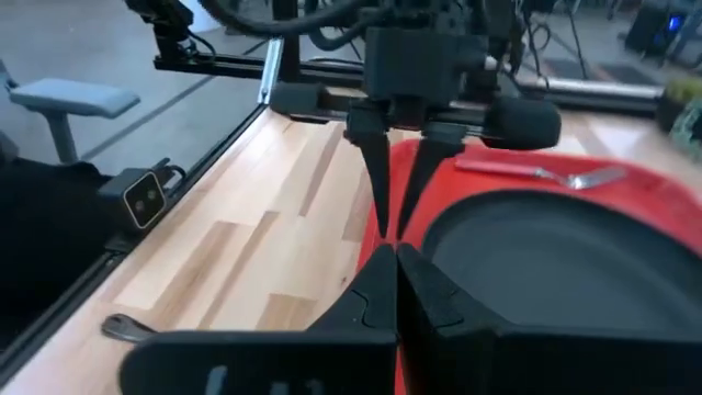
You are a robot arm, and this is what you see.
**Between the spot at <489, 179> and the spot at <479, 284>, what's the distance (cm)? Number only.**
19.8

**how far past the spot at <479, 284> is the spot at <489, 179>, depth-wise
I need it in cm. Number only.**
15.9

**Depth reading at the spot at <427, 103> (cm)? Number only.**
21.4

